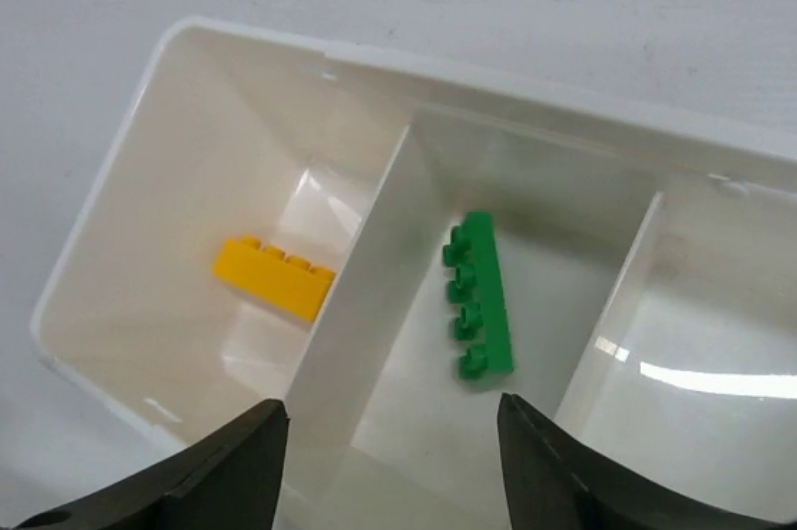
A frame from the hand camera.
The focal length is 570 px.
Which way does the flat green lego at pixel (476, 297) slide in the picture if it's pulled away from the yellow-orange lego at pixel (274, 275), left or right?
right
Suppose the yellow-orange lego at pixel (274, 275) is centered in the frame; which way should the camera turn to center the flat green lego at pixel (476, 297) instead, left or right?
right
